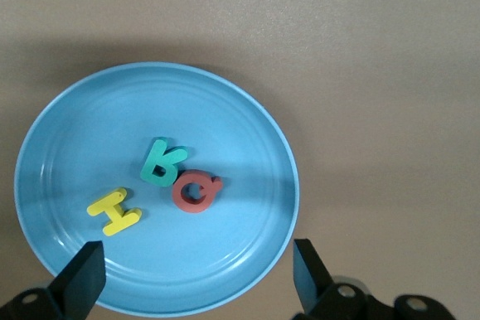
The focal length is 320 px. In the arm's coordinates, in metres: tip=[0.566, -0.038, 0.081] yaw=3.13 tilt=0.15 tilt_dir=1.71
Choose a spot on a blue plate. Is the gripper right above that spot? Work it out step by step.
Blue plate: pixel (179, 263)
Going straight down, the gripper lands at: (202, 183)
Error right in the picture ≈ -0.021 m
Error up in the picture ≈ -0.072 m
Picture right, in the arm's axes = (cos(yaw), sin(yaw)) = (cos(3.13), sin(3.13)) = (-1.000, 0.012)
Picture up, in the arm's axes = (-sin(yaw), cos(yaw)) = (-0.012, -1.000)
Move = error right · picture right + error up · picture up = -0.021 · (-1.000, 0.012) + (-0.072) · (-0.012, -1.000) = (0.022, 0.072) m
New position = tip + move = (0.566, -0.038) + (0.022, 0.072) = (0.588, 0.034) m
Distance to move = √(0.022² + 0.072²) = 0.075 m
Lined up (within 0.02 m)? 0.075 ≥ 0.02, so no
